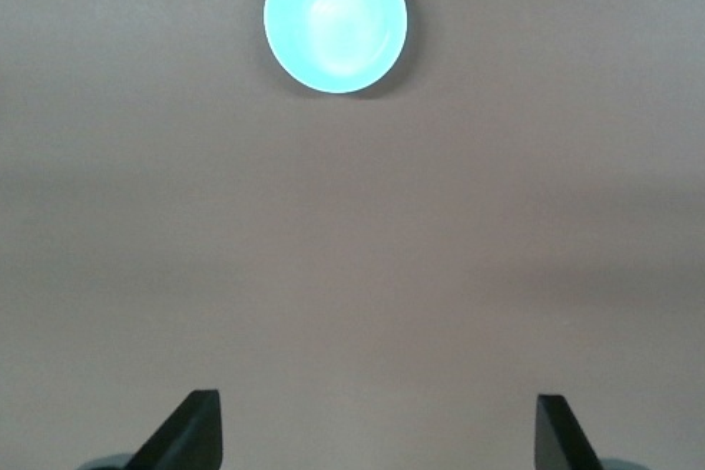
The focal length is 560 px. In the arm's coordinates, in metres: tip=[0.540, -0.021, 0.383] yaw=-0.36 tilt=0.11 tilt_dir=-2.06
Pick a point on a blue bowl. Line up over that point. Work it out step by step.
Blue bowl: at (336, 12)
Spot straight below the gripper: (411, 176)
Offset right in the picture ≈ -0.063 m
Offset up in the picture ≈ 0.150 m
Picture right, in the arm's axes = (cos(yaw), sin(yaw)) = (cos(-0.36), sin(-0.36)) = (0.936, -0.352)
Picture up, in the arm's axes = (-sin(yaw), cos(yaw)) = (0.352, 0.936)
Move = offset right * picture right + offset up * picture up = -0.063 * (0.936, -0.352) + 0.150 * (0.352, 0.936) = (-0.006, 0.163) m
Target = tip + move = (0.540, -0.021) + (-0.006, 0.163) = (0.534, 0.142) m
Distance to move = sqrt((-0.006)^2 + 0.163^2) = 0.163 m
Lined up before the move (within 0.02 m)? 0.163 >= 0.02, so no
